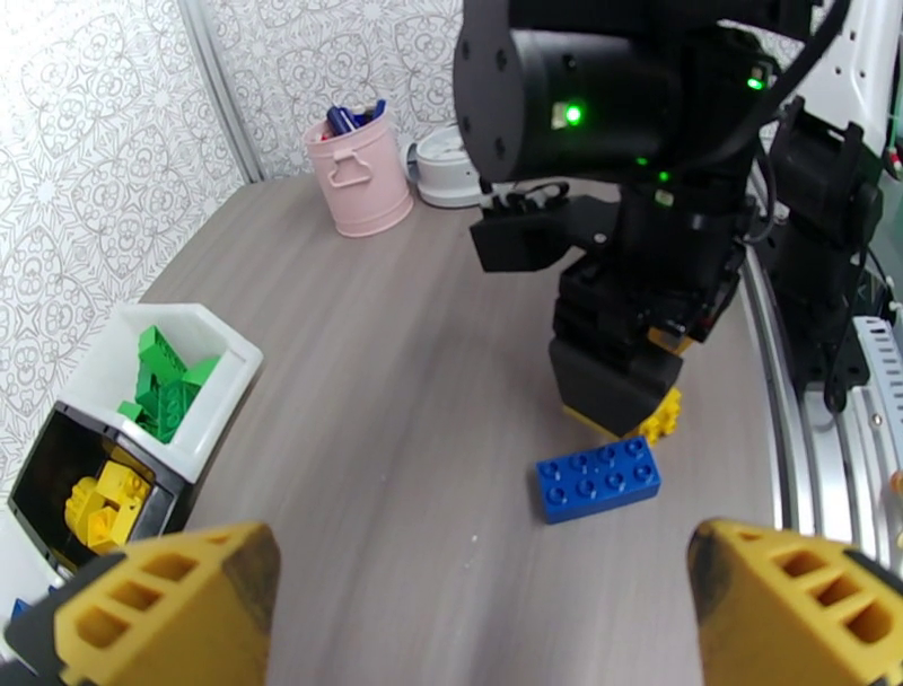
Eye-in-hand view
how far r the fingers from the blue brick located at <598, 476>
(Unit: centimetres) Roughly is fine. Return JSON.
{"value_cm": 16}
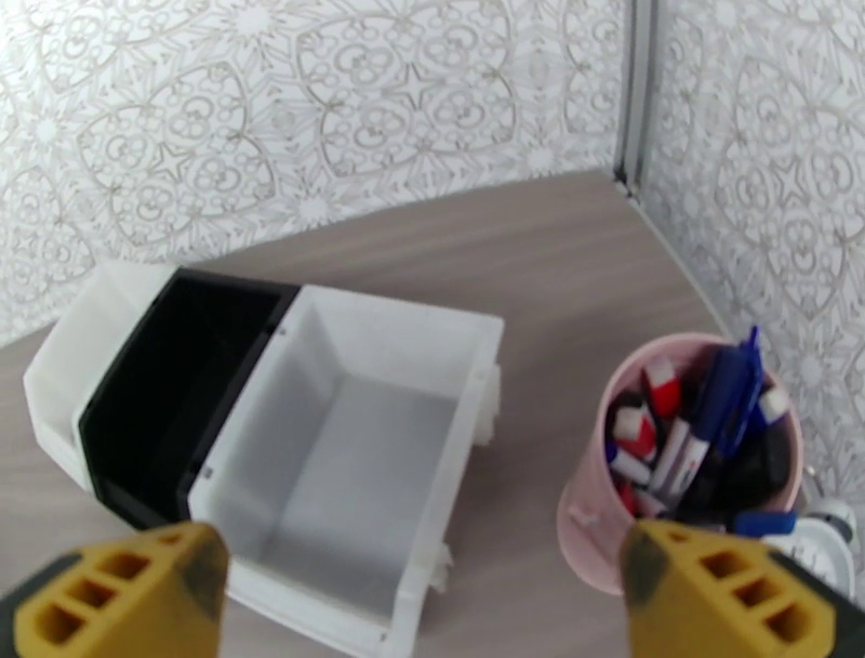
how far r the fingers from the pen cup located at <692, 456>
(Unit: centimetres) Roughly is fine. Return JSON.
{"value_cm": 13}
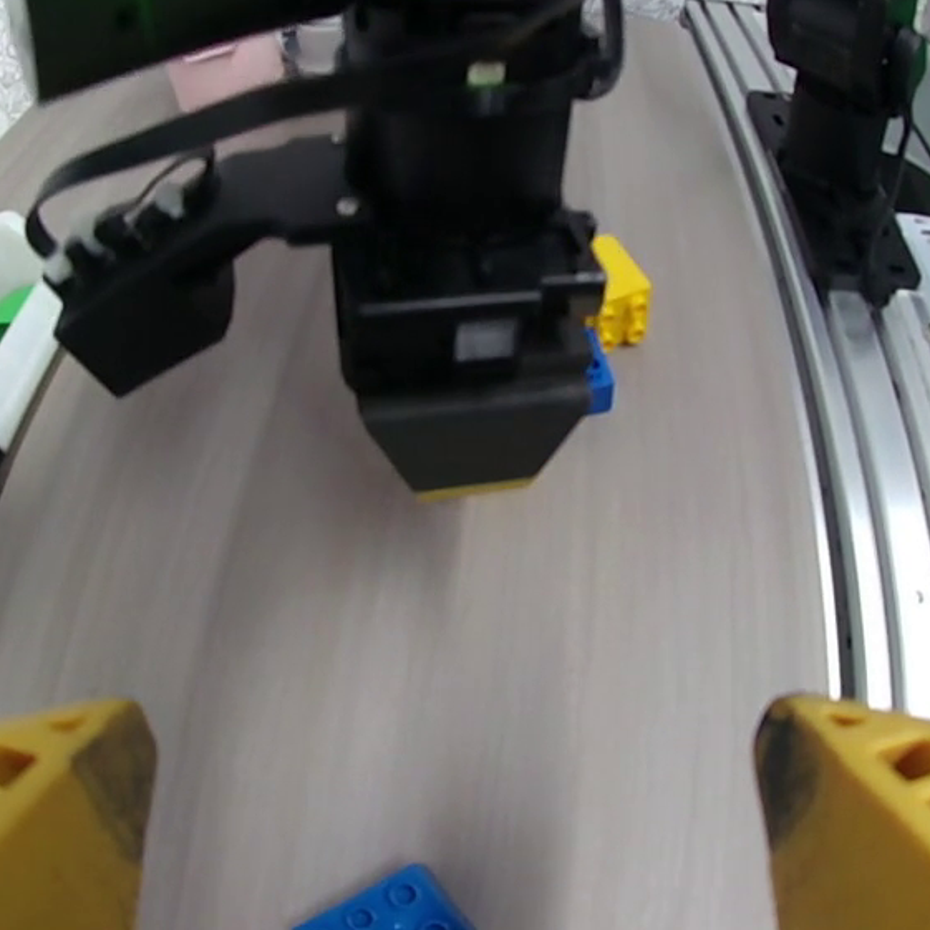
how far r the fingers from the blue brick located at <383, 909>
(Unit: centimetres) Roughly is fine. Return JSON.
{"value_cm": 13}
